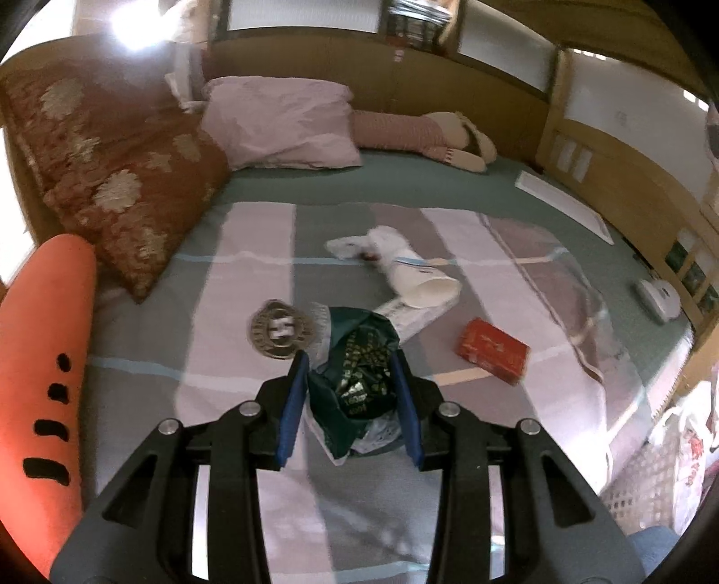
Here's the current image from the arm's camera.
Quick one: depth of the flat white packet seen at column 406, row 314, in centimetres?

About 32.0 centimetres.

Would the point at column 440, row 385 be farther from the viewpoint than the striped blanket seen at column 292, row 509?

Yes.

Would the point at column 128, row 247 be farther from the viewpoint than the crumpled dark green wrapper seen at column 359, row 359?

Yes.

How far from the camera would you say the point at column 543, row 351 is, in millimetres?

About 326 millimetres.

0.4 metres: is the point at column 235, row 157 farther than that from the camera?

Yes.

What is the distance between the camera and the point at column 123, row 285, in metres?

About 0.305 metres.

